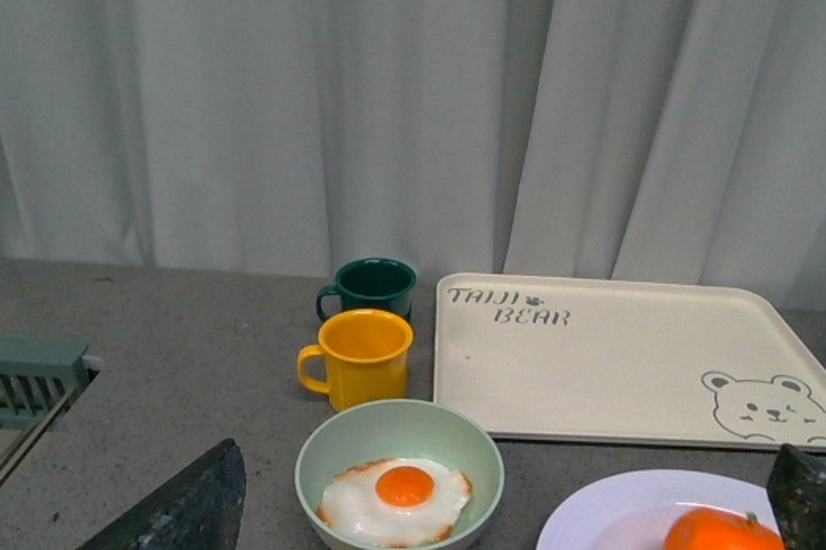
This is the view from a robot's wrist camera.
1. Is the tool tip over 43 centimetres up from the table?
No
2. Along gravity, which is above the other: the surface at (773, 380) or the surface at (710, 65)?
surface at (710, 65)
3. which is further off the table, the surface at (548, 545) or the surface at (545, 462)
surface at (548, 545)
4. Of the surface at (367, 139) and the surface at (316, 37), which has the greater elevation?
surface at (316, 37)
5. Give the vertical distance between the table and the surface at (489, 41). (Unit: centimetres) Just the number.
26.7
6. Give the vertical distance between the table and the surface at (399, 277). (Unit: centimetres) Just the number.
6.4
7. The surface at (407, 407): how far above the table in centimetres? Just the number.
5.5
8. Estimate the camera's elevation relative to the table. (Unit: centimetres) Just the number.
34.5
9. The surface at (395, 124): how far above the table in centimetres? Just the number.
18.4
